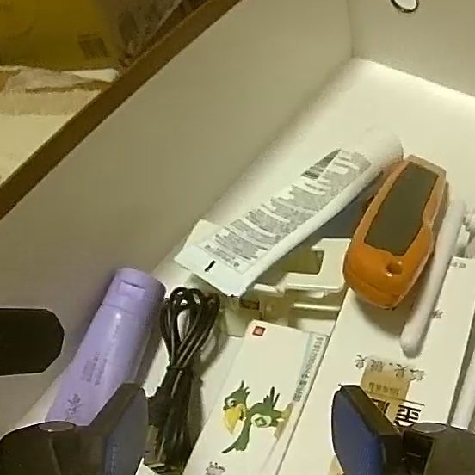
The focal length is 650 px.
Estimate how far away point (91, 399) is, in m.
0.303
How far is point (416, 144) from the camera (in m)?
0.377
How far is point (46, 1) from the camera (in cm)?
100.3
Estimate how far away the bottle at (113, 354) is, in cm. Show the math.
Real size ≈ 3.1 cm
Opposite edges: (84, 339), (138, 368)
Size in the image = √((138 − 84)² + (368 − 339)²) = 61 px
Distance from the camera = focal length × real size / size in the image = 650 × 3.1 / 61 = 33.0 cm
